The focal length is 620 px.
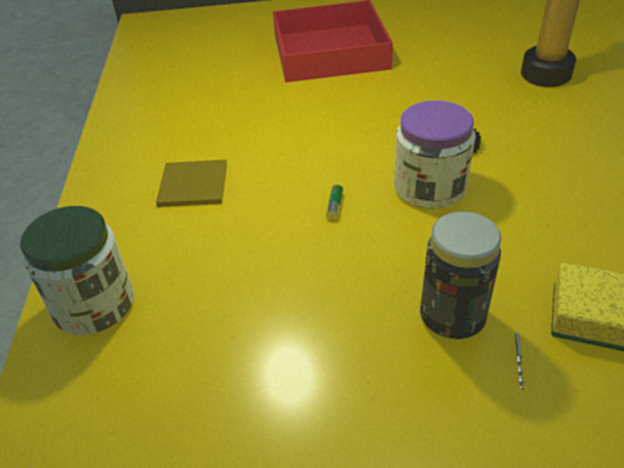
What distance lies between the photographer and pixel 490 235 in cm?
53.1

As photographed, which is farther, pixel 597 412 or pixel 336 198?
pixel 336 198

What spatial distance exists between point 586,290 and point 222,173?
0.44 metres

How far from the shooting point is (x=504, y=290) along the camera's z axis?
0.63 meters

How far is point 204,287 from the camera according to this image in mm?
655

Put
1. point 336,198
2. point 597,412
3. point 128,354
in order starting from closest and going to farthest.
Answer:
point 597,412, point 128,354, point 336,198

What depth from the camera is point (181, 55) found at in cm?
104.6

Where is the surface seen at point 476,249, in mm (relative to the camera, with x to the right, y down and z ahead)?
(135, 12, 520)

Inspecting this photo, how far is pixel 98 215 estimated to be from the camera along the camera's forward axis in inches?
22.97

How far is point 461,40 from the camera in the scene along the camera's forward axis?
40.54 inches

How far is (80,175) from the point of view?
811mm

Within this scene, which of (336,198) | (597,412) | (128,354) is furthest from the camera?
(336,198)

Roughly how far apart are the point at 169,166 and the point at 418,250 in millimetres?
342

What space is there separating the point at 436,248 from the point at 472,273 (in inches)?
1.42

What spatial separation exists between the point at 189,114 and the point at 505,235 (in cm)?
48.0

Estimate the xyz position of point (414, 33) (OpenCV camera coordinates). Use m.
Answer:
(0.173, -0.337, 1.057)

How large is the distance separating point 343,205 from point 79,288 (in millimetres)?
318

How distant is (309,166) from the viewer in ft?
2.63

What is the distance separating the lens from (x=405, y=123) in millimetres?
685

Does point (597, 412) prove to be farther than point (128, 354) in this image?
No

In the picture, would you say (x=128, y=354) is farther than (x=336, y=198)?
No

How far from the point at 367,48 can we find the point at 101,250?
548 millimetres

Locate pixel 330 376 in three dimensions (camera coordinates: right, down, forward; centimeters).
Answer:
(1.6, 13.0, 56.7)
